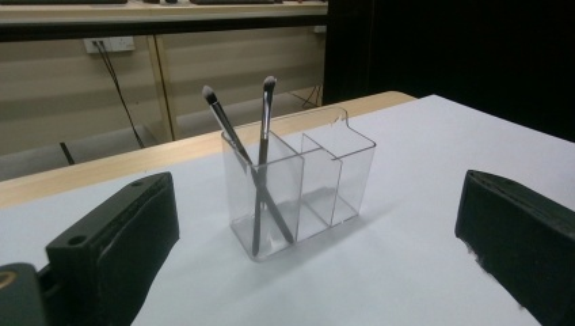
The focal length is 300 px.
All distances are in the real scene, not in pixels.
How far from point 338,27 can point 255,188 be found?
129.9 cm

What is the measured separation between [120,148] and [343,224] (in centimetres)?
158.5

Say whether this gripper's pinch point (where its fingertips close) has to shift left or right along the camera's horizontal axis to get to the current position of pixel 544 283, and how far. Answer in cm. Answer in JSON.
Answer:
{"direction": "right", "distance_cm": 4.8}

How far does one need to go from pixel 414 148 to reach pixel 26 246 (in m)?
0.468

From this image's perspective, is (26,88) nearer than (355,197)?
No

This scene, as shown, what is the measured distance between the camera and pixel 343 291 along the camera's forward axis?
237 millimetres

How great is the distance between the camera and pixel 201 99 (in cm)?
152.6

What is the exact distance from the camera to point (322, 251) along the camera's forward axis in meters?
0.269

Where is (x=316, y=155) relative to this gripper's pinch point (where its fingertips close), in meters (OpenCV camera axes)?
(0.012, -0.013, 0.114)

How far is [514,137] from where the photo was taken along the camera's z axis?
485mm

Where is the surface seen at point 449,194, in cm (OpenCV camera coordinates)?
(19.3, 3.8, 35.1)

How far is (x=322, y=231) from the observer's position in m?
0.289

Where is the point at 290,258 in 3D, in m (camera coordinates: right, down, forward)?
(0.002, 0.085, 0.262)

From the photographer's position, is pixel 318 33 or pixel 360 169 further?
pixel 318 33

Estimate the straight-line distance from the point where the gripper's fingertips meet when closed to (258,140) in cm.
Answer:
15.0

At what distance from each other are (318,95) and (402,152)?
1.787 meters

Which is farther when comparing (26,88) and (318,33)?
(318,33)

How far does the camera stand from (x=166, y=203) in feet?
0.271

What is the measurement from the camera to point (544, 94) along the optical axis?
89.4 cm

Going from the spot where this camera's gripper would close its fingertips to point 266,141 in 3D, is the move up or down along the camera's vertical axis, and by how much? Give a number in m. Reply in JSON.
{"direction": "up", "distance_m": 0.026}

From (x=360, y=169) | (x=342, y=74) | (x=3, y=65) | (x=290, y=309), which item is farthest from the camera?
(x=342, y=74)

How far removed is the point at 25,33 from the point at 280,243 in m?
0.908

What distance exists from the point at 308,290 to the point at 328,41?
4.268 feet

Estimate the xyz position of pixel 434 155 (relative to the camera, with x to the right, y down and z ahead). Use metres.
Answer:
(0.213, -0.011, 0.427)

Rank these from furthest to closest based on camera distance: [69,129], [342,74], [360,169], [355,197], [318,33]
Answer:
[318,33]
[342,74]
[69,129]
[355,197]
[360,169]

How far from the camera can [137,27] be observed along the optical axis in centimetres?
87.1

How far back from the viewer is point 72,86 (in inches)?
45.23
